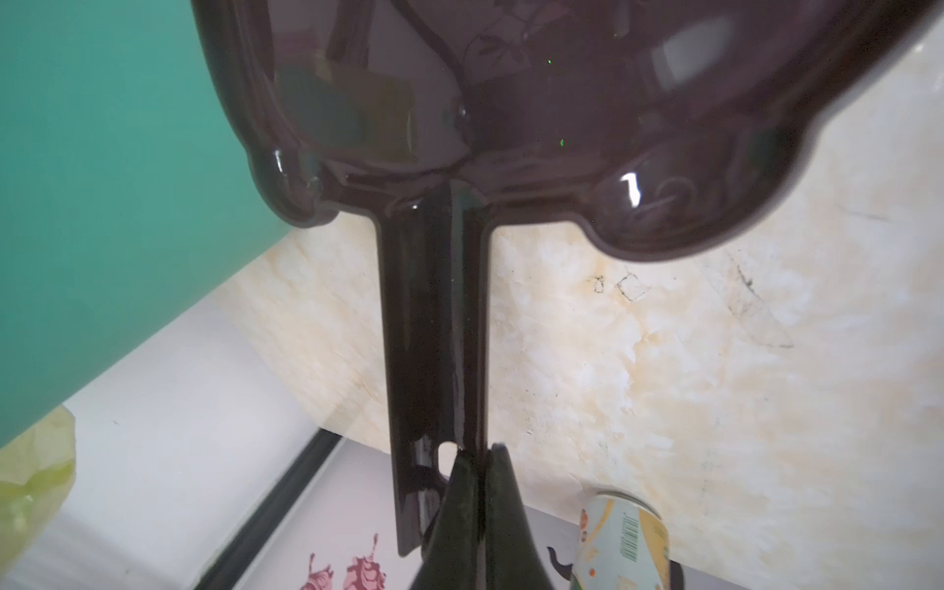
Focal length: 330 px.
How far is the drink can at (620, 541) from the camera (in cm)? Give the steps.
Physical size ≈ 6.4 cm
Edges: (579, 541), (667, 541)
Apparent size = 667 - 579 = 88 px
Distance = focal length × physical size / apparent size = 330 × 6.4 / 88 = 24.0 cm
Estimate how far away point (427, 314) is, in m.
0.09
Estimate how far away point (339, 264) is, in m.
0.25
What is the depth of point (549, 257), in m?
0.17
